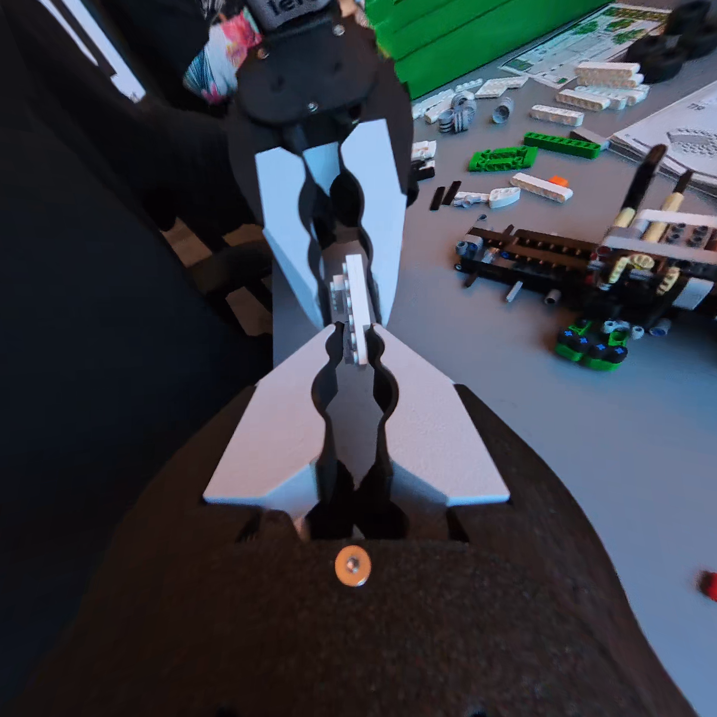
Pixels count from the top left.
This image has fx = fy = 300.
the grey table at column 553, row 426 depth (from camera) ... 6.7 in.
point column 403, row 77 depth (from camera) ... 15.7 in.
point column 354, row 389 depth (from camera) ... 8.8 in.
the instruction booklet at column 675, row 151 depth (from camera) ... 8.9 in.
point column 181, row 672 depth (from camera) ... 1.6 in.
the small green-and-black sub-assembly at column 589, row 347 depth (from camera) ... 6.6 in.
